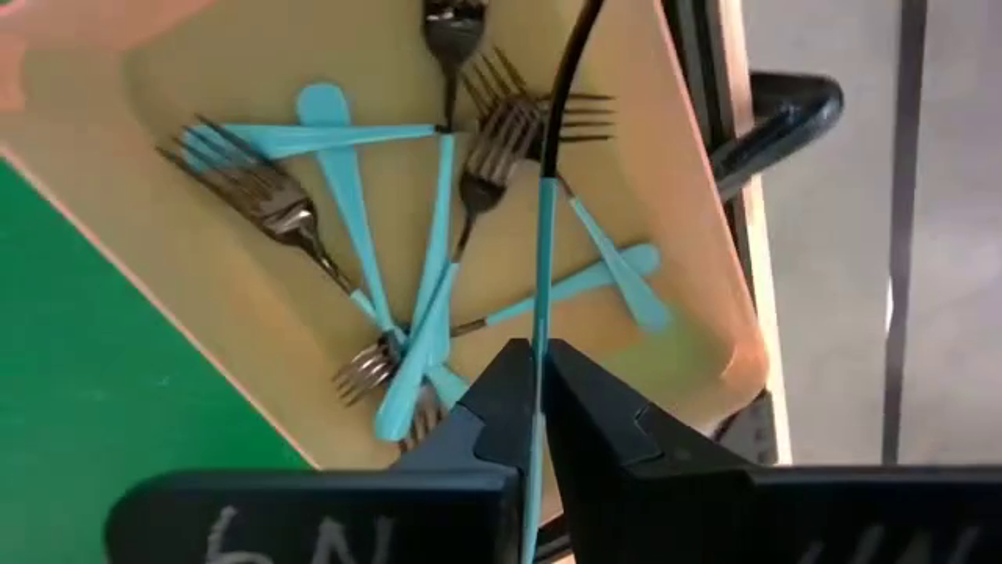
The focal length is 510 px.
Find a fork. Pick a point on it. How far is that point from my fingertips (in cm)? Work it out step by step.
Where the fingertips would meet: at (548, 367), depth ≈ 10.9 cm
Fork: at (503, 141), depth ≈ 22.9 cm
Ahead = object depth − fingertip depth = 22.9 − 10.9 = 12.0 cm
Right of the fingertips ≈ -0.8 cm
Down from the fingertips ≈ -8.1 cm
Distance = √(ahead² + right² + down²) = √(12.0² + (-0.8)² + (-8.1)²) = 14.5 cm
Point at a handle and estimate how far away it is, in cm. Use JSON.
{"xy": [648, 310], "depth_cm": 27.8}
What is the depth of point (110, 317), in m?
0.220
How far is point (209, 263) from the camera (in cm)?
20.7
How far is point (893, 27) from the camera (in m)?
1.224
